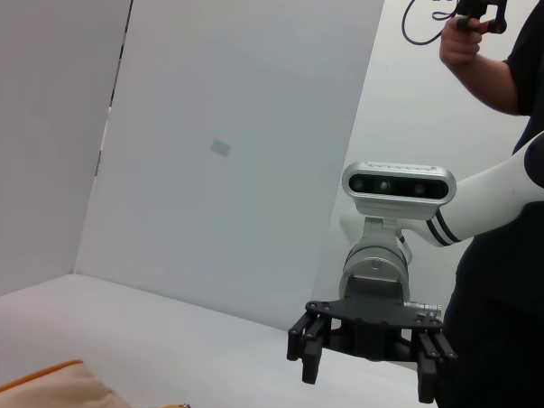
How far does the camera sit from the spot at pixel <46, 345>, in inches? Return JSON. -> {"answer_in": 24.8}
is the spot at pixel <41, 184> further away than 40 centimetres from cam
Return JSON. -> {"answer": true}
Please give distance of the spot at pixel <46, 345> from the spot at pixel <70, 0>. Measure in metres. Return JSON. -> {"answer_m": 0.454}
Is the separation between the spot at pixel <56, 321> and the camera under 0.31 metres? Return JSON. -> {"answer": false}
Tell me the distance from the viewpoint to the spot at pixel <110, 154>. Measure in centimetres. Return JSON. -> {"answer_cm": 93.4}
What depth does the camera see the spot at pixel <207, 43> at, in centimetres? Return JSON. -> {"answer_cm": 91.1}
